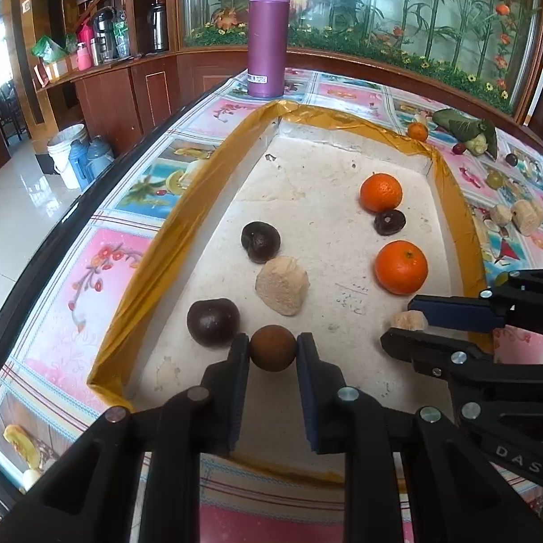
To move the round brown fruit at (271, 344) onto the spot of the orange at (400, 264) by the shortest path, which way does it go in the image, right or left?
right

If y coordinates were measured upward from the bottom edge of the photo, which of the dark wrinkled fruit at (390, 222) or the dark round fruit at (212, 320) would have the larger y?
the dark wrinkled fruit

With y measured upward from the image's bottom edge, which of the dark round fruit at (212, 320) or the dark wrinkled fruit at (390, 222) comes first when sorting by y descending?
the dark wrinkled fruit

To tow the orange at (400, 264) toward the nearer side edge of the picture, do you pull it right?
yes

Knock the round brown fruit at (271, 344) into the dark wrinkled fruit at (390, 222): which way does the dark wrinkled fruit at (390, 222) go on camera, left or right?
right

